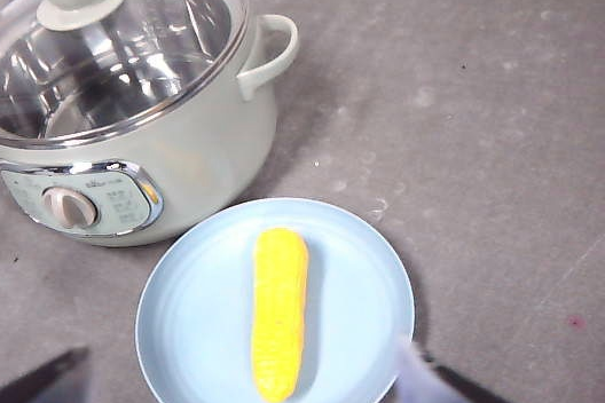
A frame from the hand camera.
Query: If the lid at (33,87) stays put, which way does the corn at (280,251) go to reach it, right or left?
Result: Left.
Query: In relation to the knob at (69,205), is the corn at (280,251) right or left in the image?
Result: Right.
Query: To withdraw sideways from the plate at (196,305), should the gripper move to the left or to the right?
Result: Right.
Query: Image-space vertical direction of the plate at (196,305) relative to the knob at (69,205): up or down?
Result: Down.
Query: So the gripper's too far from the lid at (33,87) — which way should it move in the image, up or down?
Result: Up.
